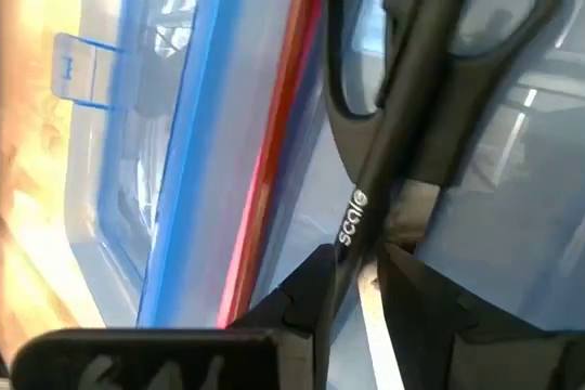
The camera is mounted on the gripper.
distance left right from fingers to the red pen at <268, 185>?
Estimate: 3.1 centimeters to the left.
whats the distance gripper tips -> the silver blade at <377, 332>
Around 2.7 centimeters, I'd say.
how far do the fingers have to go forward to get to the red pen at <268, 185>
3.4 centimeters from the fingertips.
